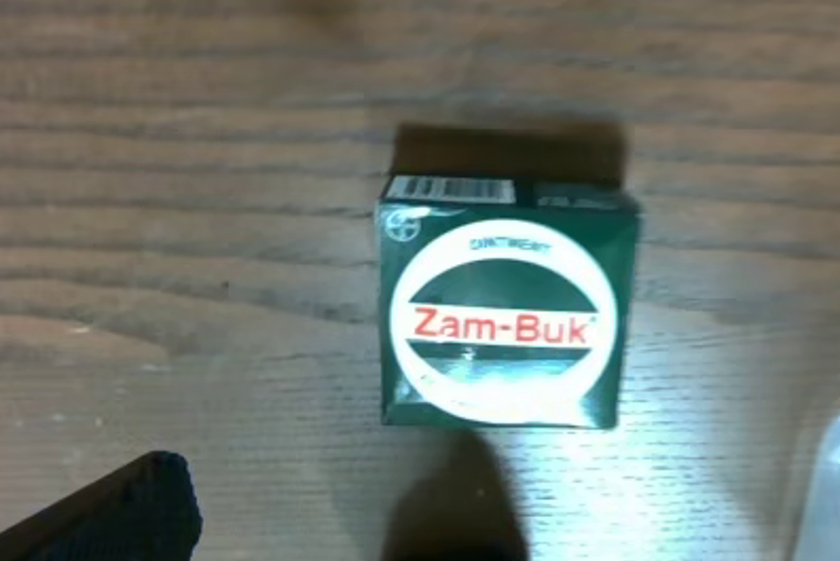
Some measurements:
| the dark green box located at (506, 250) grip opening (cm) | 6.0 |
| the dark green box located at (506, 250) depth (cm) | 16.3 |
